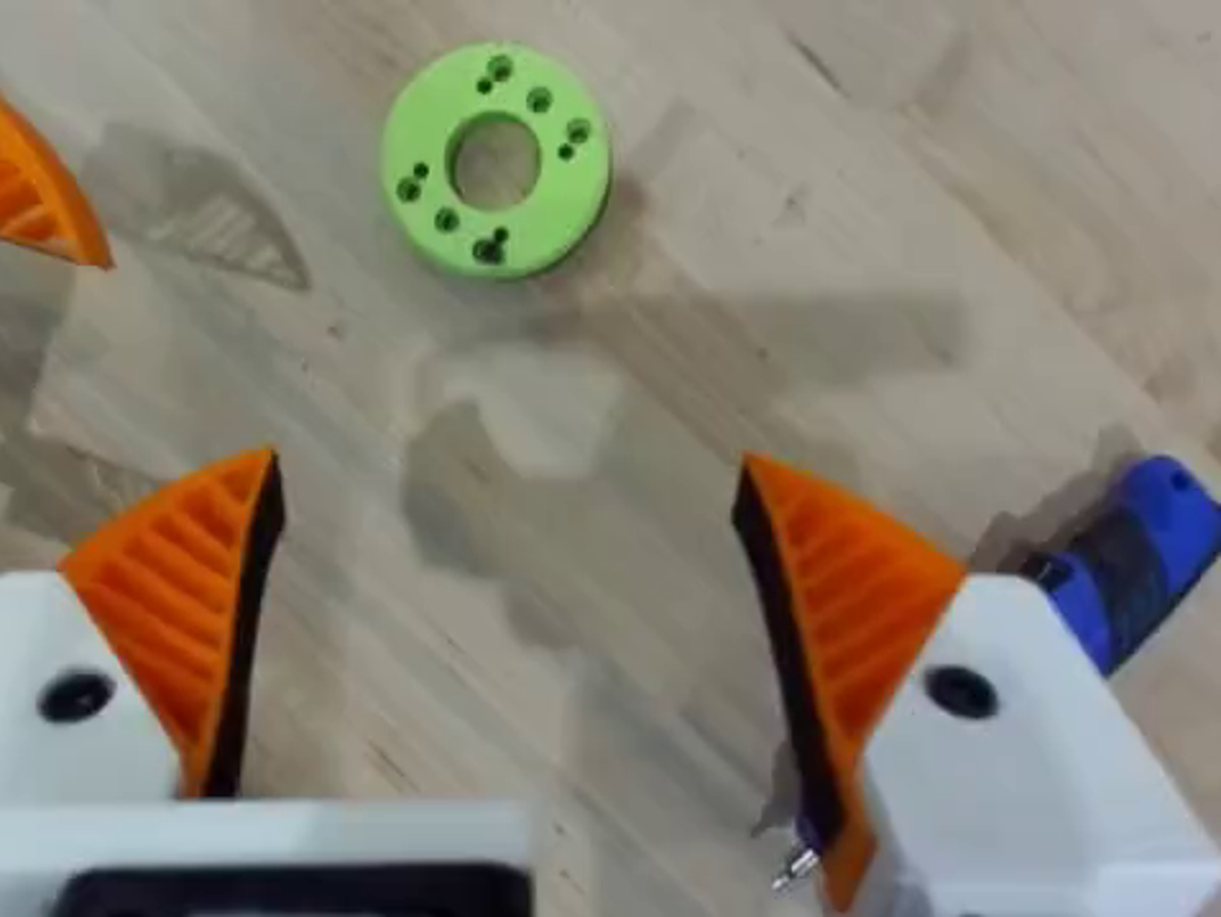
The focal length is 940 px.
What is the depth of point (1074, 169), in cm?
36.2
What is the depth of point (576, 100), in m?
0.357
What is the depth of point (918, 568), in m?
0.137
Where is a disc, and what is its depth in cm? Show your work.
Pixel: (496, 157)
Opposite edges: (384, 160), (609, 160)
Span in pixels = 609 - 384 = 225 px
Real span ≈ 8.7 cm
Distance from the camera = focal length · real span / span in pixels = 940 · 8.7 / 225 = 36.3 cm
